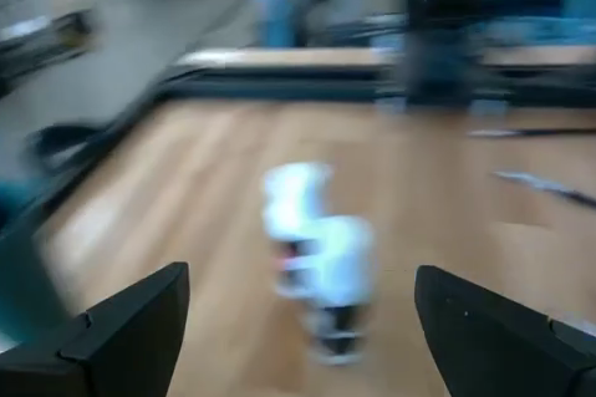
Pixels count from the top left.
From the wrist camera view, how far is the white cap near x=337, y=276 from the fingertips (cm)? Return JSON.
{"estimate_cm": 9.5}

